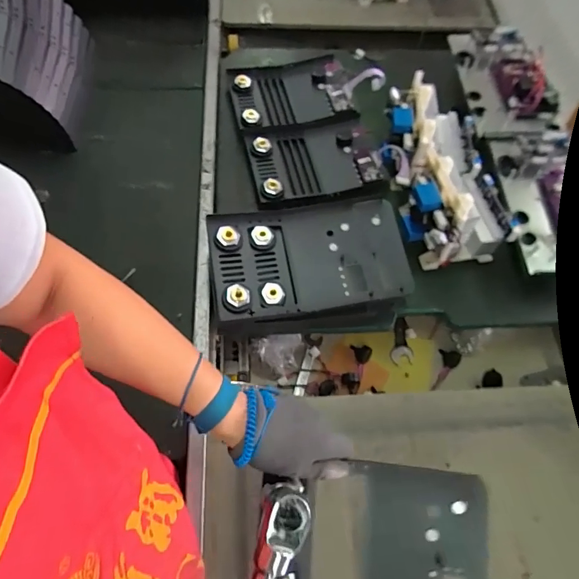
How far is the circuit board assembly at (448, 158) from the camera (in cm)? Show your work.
Edges: (414, 73), (491, 261)
Physical size ≈ 30.9 cm
Size in the image = √((491 − 414)² + (261 − 73)²) = 203 px
Focal length ≈ 430 px
Distance = focal length × physical size / size in the image = 430 × 30.9 / 203 = 65.5 cm
